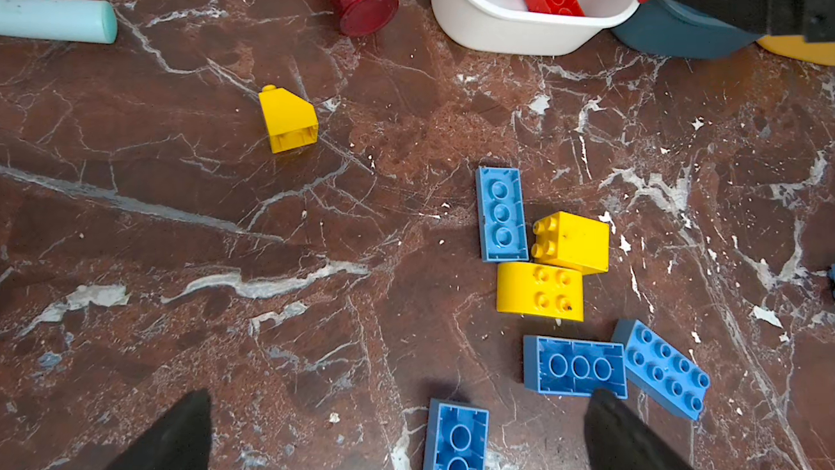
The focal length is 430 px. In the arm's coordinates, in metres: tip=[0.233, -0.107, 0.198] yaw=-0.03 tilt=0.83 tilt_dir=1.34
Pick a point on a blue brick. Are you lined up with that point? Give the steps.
Blue brick: at (457, 438)
Where the gripper would land, going straight down: (326, 366)
Gap right in the image ~ 0.079 m
Gap up in the image ~ -0.038 m
Image right, in the arm's axes = (cos(yaw), sin(yaw)) = (cos(-0.03), sin(-0.03)) = (1.000, -0.030)
Image up, in the arm's axes = (-sin(yaw), cos(yaw)) = (0.030, 1.000)
Move = gap right * image right + gap up * image up = 0.079 * (1.000, -0.030) + (-0.038) * (0.030, 1.000) = (0.078, -0.040) m
Target = tip + move = (0.233, -0.107) + (0.078, -0.040) = (0.311, -0.147) m
Length of the move = sqrt(0.078**2 + (-0.040)**2) = 0.088 m
Lined up (within 0.02 m)? 0.088 >= 0.02, so no
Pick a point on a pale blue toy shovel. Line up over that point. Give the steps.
Pale blue toy shovel: at (38, 19)
Where the gripper would land, going straight down: (326, 366)
Gap right in the image ~ -0.189 m
Gap up in the image ~ 0.190 m
Image right, in the arm's axes = (cos(yaw), sin(yaw)) = (cos(-0.03), sin(-0.03)) = (1.000, -0.030)
Image up, in the arm's axes = (-sin(yaw), cos(yaw)) = (0.030, 1.000)
Move = gap right * image right + gap up * image up = -0.189 * (1.000, -0.030) + 0.190 * (0.030, 1.000) = (-0.183, 0.196) m
Target = tip + move = (0.233, -0.107) + (-0.183, 0.196) = (0.050, 0.089) m
Length of the move = sqrt((-0.183)**2 + 0.196**2) = 0.268 m
Lined up already (within 0.02 m)? 0.268 >= 0.02, so no
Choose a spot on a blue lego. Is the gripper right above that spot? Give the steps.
Blue lego: at (567, 369)
Where the gripper would land, going straight down: (326, 366)
Gap right in the image ~ 0.155 m
Gap up in the image ~ -0.002 m
Image right, in the arm's axes = (cos(yaw), sin(yaw)) = (cos(-0.03), sin(-0.03)) = (1.000, -0.030)
Image up, in the arm's axes = (-sin(yaw), cos(yaw)) = (0.030, 1.000)
Move = gap right * image right + gap up * image up = 0.155 * (1.000, -0.030) + (-0.002) * (0.030, 1.000) = (0.155, -0.007) m
Target = tip + move = (0.233, -0.107) + (0.155, -0.007) = (0.388, -0.114) m
Length of the move = sqrt(0.155**2 + (-0.007)**2) = 0.155 m
Lined up (within 0.02 m)? 0.155 >= 0.02, so no
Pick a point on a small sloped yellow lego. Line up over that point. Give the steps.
Small sloped yellow lego: at (290, 118)
Where the gripper would land, going straight down: (326, 366)
Gap right in the image ~ -0.032 m
Gap up in the image ~ 0.140 m
Image right, in the arm's axes = (cos(yaw), sin(yaw)) = (cos(-0.03), sin(-0.03)) = (1.000, -0.030)
Image up, in the arm's axes = (-sin(yaw), cos(yaw)) = (0.030, 1.000)
Move = gap right * image right + gap up * image up = -0.032 * (1.000, -0.030) + 0.140 * (0.030, 1.000) = (-0.028, 0.141) m
Target = tip + move = (0.233, -0.107) + (-0.028, 0.141) = (0.205, 0.034) m
Length of the move = sqrt((-0.028)**2 + 0.141**2) = 0.144 m
Lined up already (within 0.02 m)? 0.144 >= 0.02, so no
